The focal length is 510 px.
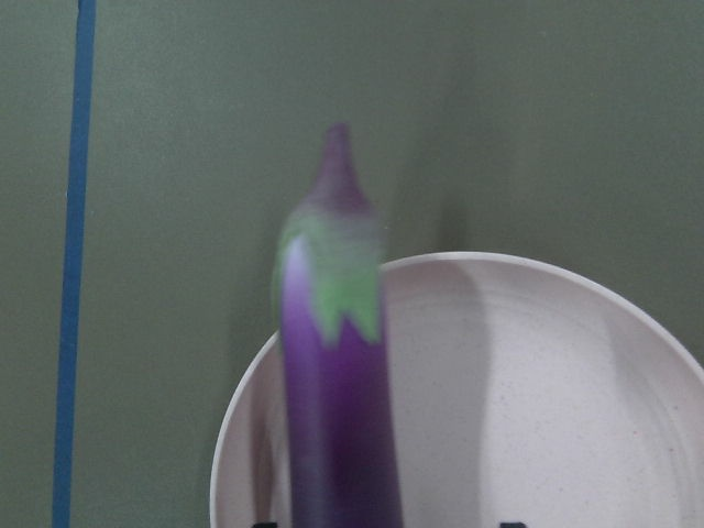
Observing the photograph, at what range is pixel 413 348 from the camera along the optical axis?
0.210 metres

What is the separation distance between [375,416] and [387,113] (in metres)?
0.128

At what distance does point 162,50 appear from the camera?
0.245m

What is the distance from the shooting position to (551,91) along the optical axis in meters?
0.209

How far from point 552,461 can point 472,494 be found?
3.4cm

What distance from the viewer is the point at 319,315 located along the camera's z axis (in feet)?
0.597

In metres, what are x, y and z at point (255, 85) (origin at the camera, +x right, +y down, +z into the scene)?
(-0.044, -0.083, 0.235)

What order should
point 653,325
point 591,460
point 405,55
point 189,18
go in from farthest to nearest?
point 189,18 > point 405,55 > point 591,460 > point 653,325

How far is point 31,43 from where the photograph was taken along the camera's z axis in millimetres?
261

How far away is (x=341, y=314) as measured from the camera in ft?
0.594

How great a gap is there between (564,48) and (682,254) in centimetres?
9.5

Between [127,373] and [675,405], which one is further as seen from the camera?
[127,373]

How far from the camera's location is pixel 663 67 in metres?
0.201

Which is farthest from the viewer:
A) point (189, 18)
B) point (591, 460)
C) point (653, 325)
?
point (189, 18)

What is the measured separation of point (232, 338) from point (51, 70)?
0.545 ft

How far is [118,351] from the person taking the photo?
0.248 meters

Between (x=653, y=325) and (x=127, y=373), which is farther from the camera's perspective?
(x=127, y=373)

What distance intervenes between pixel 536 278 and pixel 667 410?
2.69 inches

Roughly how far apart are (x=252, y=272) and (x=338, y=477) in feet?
0.338

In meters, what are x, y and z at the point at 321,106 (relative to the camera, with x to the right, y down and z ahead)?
(-0.014, -0.072, 0.229)

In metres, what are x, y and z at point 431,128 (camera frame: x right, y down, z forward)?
(0.034, -0.059, 0.219)

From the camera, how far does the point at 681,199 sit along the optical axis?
199mm

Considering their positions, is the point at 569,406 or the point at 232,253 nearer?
the point at 569,406
